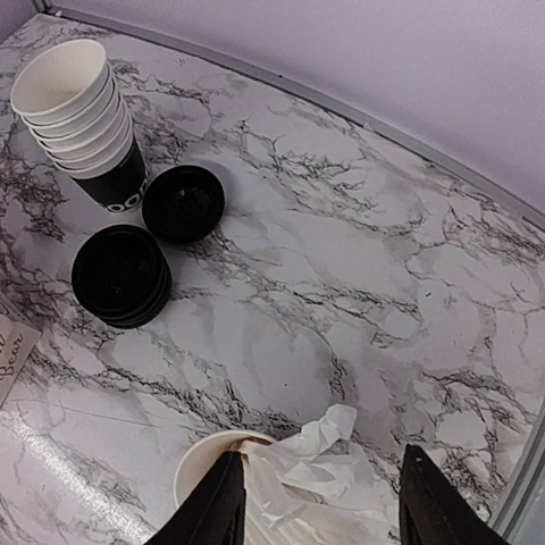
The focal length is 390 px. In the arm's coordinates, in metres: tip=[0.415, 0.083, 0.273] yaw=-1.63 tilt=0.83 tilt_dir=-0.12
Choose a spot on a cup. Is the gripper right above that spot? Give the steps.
Cup: pixel (63, 80)
Spot straight below the gripper: (299, 431)
Gap right in the picture ≈ -0.213 m
Gap up in the picture ≈ 0.262 m
Picture right, in the arm's axes = (cos(yaw), sin(yaw)) = (cos(-1.63), sin(-1.63)) = (-0.059, -0.998)
Picture up, in the arm's axes = (-sin(yaw), cos(yaw)) = (0.998, -0.059)
Move = gap right * picture right + gap up * picture up = -0.213 * (-0.059, -0.998) + 0.262 * (0.998, -0.059) = (0.274, 0.197) m
Target = tip + move = (0.415, 0.083) + (0.274, 0.197) = (0.689, 0.280) m
Length of the move = sqrt(0.274^2 + 0.197^2) = 0.337 m
Lined up (within 0.02 m)? 0.337 >= 0.02, so no
